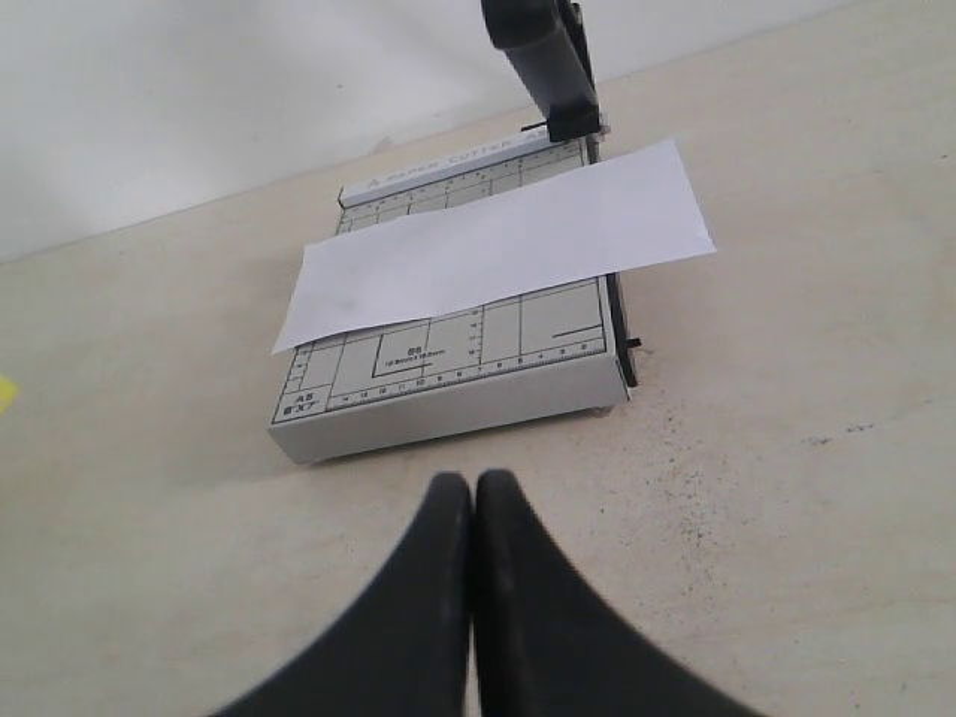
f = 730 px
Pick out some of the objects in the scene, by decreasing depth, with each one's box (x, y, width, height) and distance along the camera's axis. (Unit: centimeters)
1. white paper sheet: [273, 140, 443, 213], 38.4 cm
2. gray paper cutter: [269, 120, 367, 343], 33.6 cm

